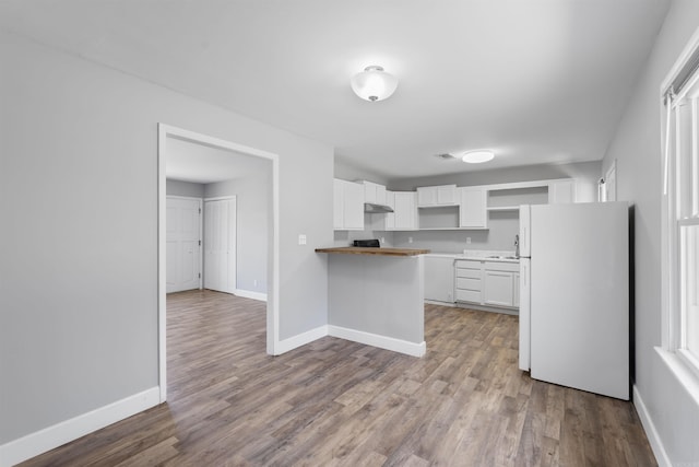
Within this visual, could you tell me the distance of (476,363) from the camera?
10.7 feet

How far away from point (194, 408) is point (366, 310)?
1.96 m

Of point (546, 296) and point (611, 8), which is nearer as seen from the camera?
point (611, 8)

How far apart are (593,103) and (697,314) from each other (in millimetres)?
2109

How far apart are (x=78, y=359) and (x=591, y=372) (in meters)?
3.71

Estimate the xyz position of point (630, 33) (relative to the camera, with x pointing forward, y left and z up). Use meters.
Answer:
(1.89, -1.61, 1.15)

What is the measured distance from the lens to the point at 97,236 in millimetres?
2184

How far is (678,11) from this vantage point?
1563mm

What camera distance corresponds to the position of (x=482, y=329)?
4.39 metres

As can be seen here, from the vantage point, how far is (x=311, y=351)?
357cm

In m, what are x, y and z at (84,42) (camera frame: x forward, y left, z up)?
(1.97, 1.58, 1.14)

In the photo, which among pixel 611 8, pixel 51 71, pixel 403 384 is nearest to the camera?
pixel 611 8

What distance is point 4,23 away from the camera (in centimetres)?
178

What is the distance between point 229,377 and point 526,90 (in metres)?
3.50

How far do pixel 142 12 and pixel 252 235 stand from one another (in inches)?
200

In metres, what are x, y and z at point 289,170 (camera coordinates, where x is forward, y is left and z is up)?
(3.66, 0.66, 0.70)

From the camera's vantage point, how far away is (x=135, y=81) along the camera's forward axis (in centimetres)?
237

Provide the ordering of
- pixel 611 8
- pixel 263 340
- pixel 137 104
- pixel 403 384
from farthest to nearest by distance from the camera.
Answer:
pixel 263 340
pixel 403 384
pixel 137 104
pixel 611 8

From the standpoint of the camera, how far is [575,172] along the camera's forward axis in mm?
5293

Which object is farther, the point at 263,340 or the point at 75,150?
the point at 263,340

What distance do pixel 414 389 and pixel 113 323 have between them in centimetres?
230

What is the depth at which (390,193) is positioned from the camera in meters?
6.37

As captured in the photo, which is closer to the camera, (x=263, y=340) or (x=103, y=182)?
(x=103, y=182)
